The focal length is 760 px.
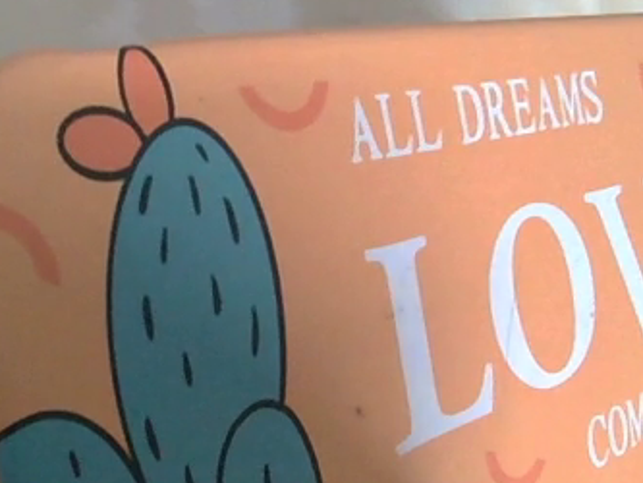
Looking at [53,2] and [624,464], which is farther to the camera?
[53,2]

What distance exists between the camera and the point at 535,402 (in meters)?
0.104

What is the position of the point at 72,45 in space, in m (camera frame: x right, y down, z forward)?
(-0.048, -0.038, 0.145)

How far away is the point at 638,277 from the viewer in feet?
0.401

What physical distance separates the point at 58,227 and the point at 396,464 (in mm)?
47

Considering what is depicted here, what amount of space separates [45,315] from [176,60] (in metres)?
0.028

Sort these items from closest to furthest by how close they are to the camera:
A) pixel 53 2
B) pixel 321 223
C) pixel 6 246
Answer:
pixel 6 246
pixel 321 223
pixel 53 2

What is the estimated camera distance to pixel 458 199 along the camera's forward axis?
9.7cm

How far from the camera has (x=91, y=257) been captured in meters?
0.066

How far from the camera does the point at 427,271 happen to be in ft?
0.304

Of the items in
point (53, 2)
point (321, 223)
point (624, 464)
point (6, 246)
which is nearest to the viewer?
point (6, 246)

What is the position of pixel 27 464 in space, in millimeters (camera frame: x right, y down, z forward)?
(-25, 19, 60)

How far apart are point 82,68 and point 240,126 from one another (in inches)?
0.66

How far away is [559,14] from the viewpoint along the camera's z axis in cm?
24.7

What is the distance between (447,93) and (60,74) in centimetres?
4.9

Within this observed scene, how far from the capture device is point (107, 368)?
0.215 feet

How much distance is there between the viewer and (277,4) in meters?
0.178

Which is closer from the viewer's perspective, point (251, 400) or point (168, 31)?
point (251, 400)

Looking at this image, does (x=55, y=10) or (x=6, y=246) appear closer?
(x=6, y=246)

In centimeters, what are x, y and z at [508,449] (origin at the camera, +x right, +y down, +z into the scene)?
(2.4, 2.7, 10.0)

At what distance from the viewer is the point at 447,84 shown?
98mm
